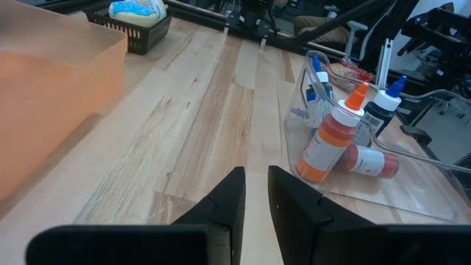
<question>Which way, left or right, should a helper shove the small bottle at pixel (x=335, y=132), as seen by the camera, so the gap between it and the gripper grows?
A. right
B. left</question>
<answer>A</answer>
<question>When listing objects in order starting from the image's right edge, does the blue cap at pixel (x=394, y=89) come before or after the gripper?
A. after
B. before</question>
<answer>B</answer>
